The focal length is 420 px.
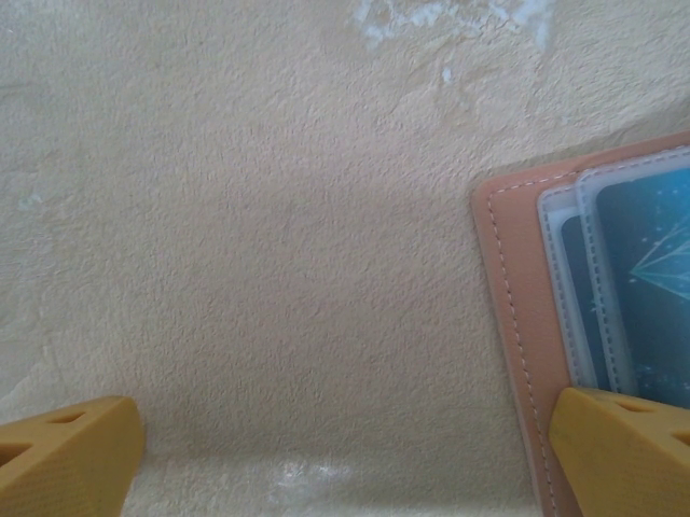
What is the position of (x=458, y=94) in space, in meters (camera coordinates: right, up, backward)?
(0.025, 0.035, -0.090)

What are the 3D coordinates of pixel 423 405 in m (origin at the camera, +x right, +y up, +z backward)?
(0.019, -0.034, -0.095)

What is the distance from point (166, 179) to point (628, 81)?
0.102m

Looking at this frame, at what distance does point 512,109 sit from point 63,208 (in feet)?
0.333

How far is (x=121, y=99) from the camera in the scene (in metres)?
0.091

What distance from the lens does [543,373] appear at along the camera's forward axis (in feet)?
0.298

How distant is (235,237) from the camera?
93 millimetres

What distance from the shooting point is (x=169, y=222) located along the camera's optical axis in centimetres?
9.3

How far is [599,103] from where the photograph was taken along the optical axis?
89 mm

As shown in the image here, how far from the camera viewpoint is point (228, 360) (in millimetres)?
95

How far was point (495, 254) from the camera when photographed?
0.092 m

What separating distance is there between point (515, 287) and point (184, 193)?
0.075 meters

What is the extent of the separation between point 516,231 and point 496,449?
5.0 cm

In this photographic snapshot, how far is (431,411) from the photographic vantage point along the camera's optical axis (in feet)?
0.312

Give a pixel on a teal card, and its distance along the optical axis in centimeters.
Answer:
(653, 291), 8.2 centimeters
